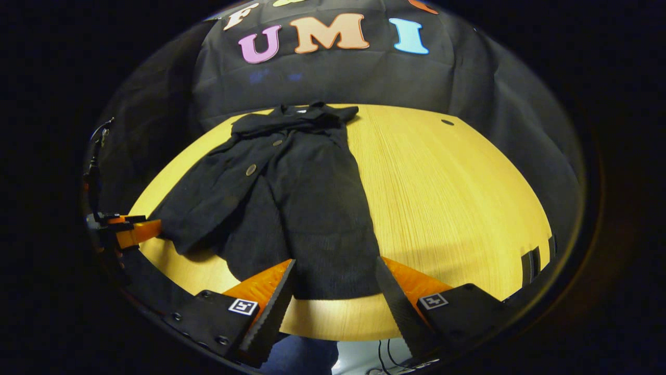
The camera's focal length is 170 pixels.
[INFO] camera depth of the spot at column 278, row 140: 33.6 centimeters.
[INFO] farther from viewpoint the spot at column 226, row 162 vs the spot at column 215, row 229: The spot at column 226, row 162.
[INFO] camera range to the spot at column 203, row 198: 23.0 centimeters.
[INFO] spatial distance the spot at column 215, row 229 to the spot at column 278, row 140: 24.9 centimeters.
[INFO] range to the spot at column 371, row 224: 18.7 centimeters.
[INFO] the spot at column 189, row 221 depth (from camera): 18.7 centimeters.
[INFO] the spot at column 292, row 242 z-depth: 18.4 centimeters.
